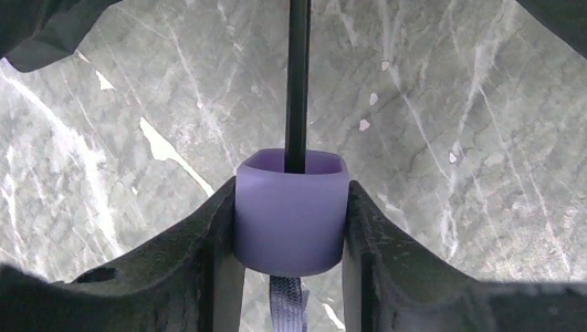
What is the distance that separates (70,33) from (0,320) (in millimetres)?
196

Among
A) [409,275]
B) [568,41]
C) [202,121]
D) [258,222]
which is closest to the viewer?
[409,275]

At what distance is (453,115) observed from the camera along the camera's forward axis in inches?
6.79

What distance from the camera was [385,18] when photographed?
171mm

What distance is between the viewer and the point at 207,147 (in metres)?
0.207

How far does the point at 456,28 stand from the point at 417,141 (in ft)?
0.143

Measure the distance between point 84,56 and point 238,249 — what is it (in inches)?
6.37

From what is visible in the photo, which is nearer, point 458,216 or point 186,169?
point 458,216

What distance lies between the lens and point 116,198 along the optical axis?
8.98 inches

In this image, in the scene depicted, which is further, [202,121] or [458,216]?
[202,121]

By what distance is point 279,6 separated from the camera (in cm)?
18.1

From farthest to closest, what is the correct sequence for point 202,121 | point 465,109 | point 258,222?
point 202,121, point 465,109, point 258,222

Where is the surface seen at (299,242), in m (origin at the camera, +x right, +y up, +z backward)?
(0.002, -0.019, -0.120)

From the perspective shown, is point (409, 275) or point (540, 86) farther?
point (540, 86)

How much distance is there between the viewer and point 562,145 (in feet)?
0.537

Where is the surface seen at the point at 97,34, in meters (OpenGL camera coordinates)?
(-0.085, 0.057, -0.209)

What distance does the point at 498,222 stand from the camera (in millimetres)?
178

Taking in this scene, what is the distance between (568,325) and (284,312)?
0.366ft

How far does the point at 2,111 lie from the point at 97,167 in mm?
57

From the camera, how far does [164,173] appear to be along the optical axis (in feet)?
0.711

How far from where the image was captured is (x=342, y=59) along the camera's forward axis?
17.9 centimetres

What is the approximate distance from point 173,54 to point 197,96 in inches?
0.80

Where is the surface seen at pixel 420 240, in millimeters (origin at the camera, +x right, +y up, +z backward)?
(50, -29, -189)
